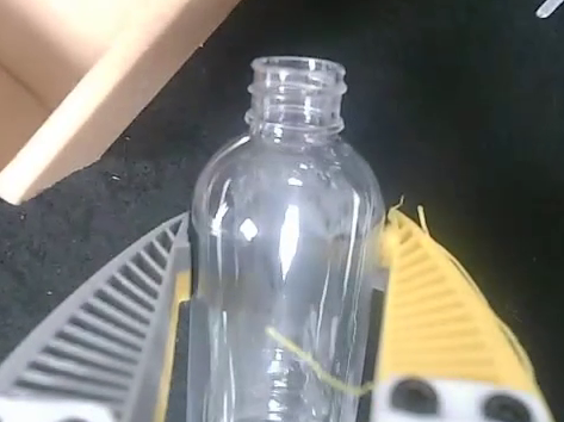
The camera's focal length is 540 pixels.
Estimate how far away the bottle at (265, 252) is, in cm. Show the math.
Actual size ≈ 4.1 cm
Endpoints: (192, 251), (376, 254)
Size in the image = sqrt((376 - 192)^2 + (254 - 251)^2) = 184 px
Depth = focal length * actual size / size in the image = 540 * 4.1 / 184 = 12.0 cm
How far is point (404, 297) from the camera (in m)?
0.10
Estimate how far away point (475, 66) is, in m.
0.16
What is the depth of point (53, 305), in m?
0.19
